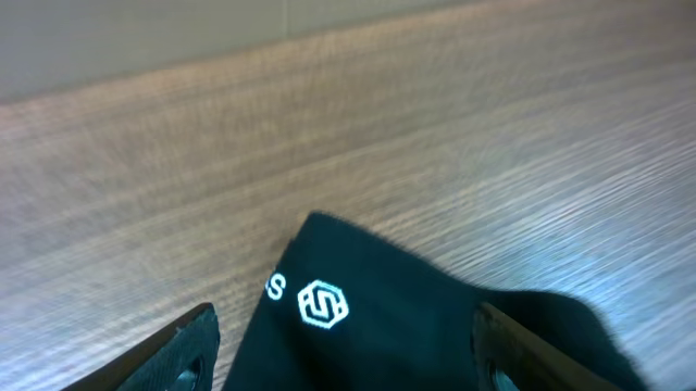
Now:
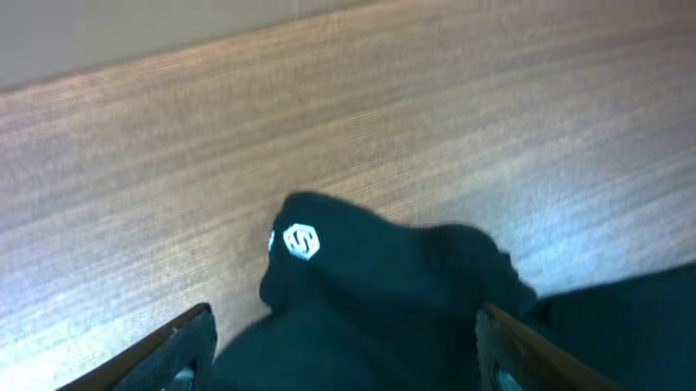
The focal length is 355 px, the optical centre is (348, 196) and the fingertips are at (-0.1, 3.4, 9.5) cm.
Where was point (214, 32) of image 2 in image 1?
[181, 53]
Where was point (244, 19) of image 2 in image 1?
[218, 36]
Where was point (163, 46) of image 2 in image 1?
[116, 72]
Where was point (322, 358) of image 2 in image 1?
out of view
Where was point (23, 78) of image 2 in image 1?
out of view
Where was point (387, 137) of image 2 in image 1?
[403, 177]
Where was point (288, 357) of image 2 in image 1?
out of view
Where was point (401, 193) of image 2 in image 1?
[429, 249]
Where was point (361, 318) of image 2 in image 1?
out of view
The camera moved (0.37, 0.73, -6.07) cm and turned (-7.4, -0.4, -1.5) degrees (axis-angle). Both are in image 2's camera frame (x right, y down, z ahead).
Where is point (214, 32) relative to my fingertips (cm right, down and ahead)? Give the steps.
In image 1: (181, 53)
Lens distortion: small
Without the rotation = (181, 53) rotated by (7.4, 0.4, 1.5) degrees = (178, -8)
Shift in y = -8 − 32 = -40 px
Pixels from centre = -8 − 196 = -204 px
Depth = (focal length × move down − pixels from centre × move ahead) / shift = (355 × 0.73 − (-204) × (-6.07)) / (-40) = (259.15 − 1238.28) / (-40) = -979.13 / (-40) = 24.5 cm
Right of the camera ≈ -9.4 cm
Down from the camera ≈ -11.5 cm
From the fingertips = (right, down, depth) − fingertips = (-9.4, -11.5, 24.5) − (-0.1, 3.4, 9.5) = (-9.3, -14.9, 15.0) cm
Between the fingers? no
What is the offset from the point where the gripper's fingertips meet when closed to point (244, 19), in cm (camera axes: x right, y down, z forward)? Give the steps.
In image 1: (218, 36)
Lens distortion: small
Without the rotation = (218, 36) rotated by (7.4, 0.4, 1.5) degrees = (217, -26)
Shift in y = -26 − 19 = -45 px
Pixels from centre = -26 − 196 = -222 px
Depth = (focal length × move down − pixels from centre × move ahead) / shift = (355 × 0.73 − (-222) × (-6.07)) / (-45) = (259.15 − 1347.54) / (-45) = -1088.39 / (-45) = 24.2 cm
Right of the camera ≈ -7.2 cm
Down from the camera ≈ -12.3 cm
From the fingertips = (right, down, depth) − fingertips = (-7.2, -12.3, 24.2) − (-0.1, 3.4, 9.5) = (-7.1, -15.7, 14.7) cm
Between the fingers? no
